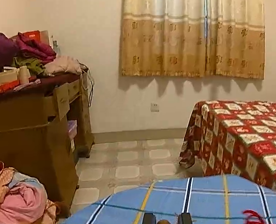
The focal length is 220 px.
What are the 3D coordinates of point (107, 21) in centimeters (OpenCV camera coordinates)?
(-31.0, -90.1, 203.5)

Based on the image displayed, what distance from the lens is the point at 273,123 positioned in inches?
36.06

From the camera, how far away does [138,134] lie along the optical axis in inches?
92.00

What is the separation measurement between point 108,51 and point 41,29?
762mm

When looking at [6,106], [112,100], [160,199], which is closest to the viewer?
[160,199]

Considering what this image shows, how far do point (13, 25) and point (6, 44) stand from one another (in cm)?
66.1

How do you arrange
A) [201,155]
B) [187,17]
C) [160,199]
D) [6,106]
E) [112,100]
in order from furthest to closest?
1. [112,100]
2. [187,17]
3. [201,155]
4. [6,106]
5. [160,199]

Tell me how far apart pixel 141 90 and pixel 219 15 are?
1.11 m

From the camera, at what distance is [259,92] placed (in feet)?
7.30

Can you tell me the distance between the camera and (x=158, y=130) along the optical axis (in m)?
2.34

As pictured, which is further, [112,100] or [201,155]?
[112,100]

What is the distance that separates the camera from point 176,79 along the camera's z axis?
87.23 inches

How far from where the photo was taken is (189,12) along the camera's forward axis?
198.0 centimetres

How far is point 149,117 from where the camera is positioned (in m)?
2.31

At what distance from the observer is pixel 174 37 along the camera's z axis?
6.690ft

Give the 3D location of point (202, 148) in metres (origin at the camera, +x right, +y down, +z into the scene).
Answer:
(0.380, 0.212, 1.253)

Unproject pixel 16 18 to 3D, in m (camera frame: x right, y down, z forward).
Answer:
(-1.081, -0.896, 1.639)

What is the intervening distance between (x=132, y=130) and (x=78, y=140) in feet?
2.02

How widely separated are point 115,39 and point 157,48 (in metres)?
0.41

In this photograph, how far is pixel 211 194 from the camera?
0.41m

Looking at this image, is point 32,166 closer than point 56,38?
Yes

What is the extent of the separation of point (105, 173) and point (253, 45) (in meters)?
1.93

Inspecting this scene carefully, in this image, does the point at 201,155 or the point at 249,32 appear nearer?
the point at 201,155
